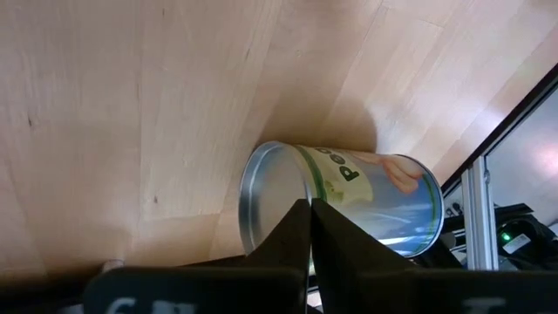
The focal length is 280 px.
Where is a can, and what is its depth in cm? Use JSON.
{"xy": [380, 187], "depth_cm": 13.1}
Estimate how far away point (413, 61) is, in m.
0.15
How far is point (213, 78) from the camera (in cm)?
11.6
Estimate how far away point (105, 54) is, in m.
0.10
